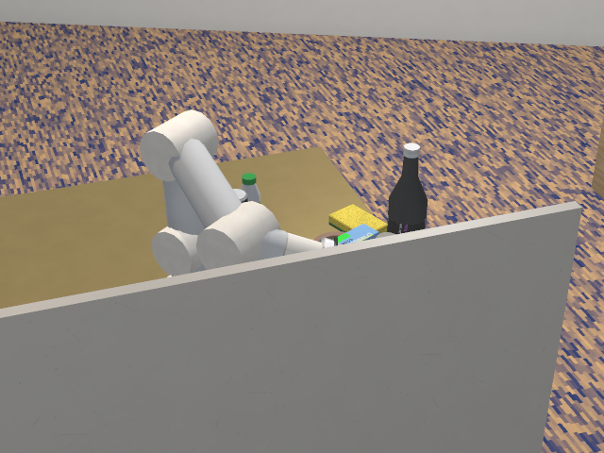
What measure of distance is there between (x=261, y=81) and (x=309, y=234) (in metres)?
2.502

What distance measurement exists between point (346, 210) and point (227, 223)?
2.219ft

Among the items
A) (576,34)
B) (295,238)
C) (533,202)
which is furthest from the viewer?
(576,34)

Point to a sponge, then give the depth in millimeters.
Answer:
(354, 219), 2356 millimeters

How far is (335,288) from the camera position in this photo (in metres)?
1.529

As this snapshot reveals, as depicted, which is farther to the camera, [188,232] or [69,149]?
[69,149]

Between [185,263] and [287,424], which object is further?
[185,263]

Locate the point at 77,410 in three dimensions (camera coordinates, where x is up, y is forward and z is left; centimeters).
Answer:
(-25.2, 148.4, 30.7)

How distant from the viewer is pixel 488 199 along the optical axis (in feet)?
12.815

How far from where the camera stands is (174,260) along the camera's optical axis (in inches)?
79.99

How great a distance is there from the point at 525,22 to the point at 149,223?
3192 mm

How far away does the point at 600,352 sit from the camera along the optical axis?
316.4 cm

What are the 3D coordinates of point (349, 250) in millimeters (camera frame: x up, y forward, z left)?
(-34, 1506, -66)

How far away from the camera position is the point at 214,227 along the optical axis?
173.5cm

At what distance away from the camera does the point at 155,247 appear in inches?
80.64

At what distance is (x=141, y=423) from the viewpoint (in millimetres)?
1535

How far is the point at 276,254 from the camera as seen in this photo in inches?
69.46

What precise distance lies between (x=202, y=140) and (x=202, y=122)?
0.036m
